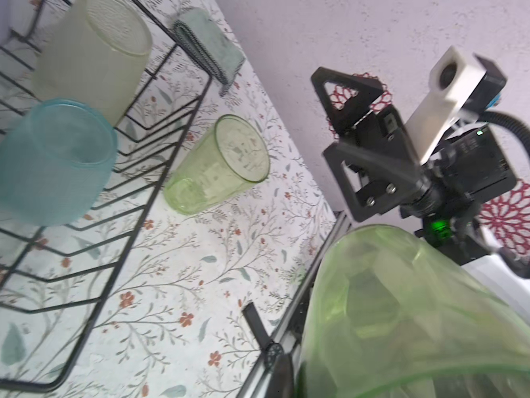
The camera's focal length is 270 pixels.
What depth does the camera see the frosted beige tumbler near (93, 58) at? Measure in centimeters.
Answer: Relative to the camera, the frosted beige tumbler near (93, 58) sits at a depth of 23.2 centimetres.
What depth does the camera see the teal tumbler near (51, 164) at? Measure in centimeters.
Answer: Relative to the camera, the teal tumbler near (51, 164) sits at a depth of 18.7 centimetres.
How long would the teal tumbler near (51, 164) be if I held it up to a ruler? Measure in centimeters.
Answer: Judging from the image, the teal tumbler near (51, 164) is about 10.9 centimetres long.
